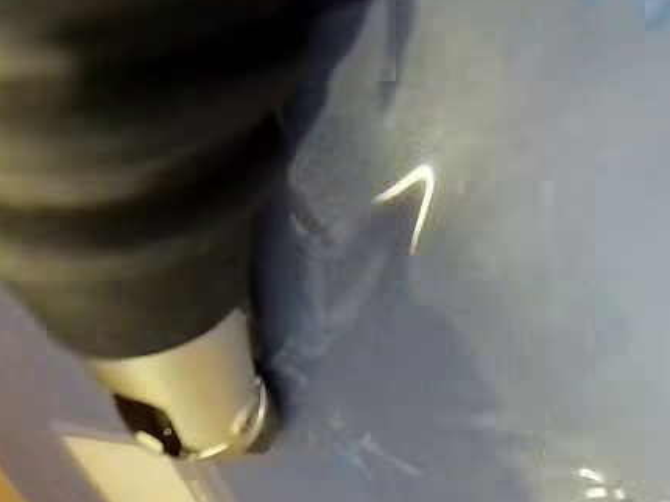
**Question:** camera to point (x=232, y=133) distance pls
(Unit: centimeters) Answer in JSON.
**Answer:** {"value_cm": 6.1}

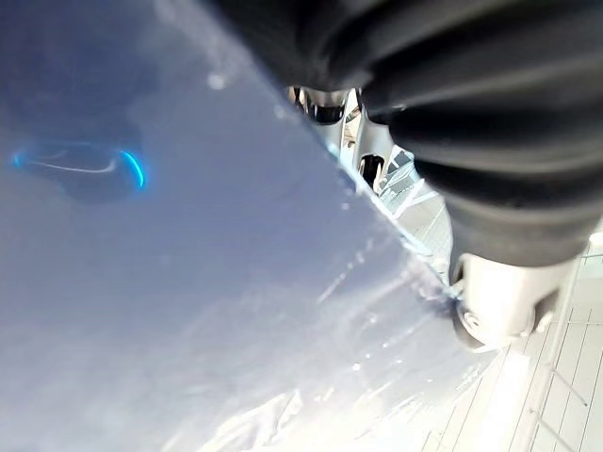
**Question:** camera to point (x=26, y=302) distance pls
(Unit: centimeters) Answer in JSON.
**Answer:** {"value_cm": 9.4}

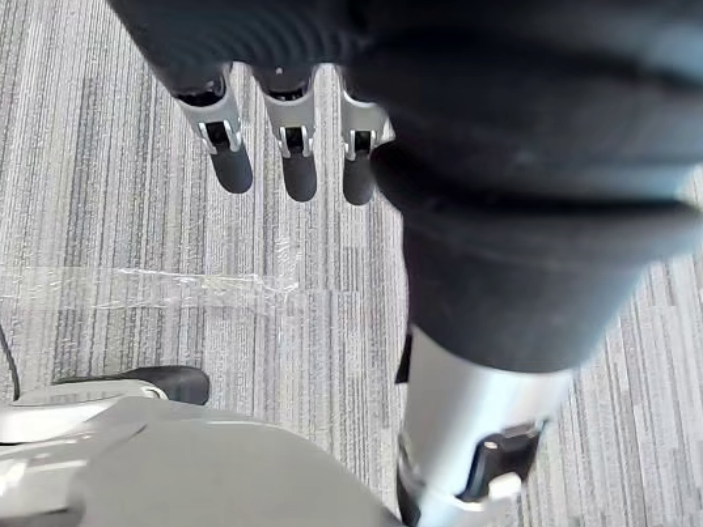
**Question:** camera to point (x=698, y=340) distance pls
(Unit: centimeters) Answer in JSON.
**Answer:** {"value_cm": 99.9}

